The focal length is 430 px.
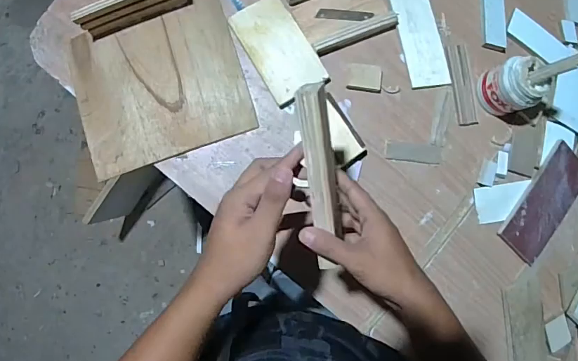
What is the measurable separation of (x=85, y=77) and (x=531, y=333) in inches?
35.84

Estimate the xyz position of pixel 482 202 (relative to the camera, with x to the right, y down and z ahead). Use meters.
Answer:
(0.329, 0.032, 0.686)

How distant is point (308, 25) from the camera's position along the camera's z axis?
66.6cm

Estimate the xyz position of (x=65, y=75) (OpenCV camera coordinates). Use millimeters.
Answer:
(-381, -189, 660)

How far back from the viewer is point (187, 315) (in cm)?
35.2

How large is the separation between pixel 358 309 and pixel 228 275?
383 millimetres

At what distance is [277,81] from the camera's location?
65.7cm

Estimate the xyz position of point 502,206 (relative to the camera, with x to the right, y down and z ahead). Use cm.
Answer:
(37.3, 3.8, 69.1)

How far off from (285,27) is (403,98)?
0.22 m

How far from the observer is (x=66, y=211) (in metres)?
1.44

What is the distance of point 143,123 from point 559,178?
0.72 m

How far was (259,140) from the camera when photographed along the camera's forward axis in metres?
0.67

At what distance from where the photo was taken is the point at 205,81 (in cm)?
66.8

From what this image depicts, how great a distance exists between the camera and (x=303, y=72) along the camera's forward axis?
66.0cm

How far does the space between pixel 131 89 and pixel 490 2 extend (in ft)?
2.10

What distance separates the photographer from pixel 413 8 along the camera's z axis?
677 mm

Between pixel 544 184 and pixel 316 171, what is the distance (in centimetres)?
51.4

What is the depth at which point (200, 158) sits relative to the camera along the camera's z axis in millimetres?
669
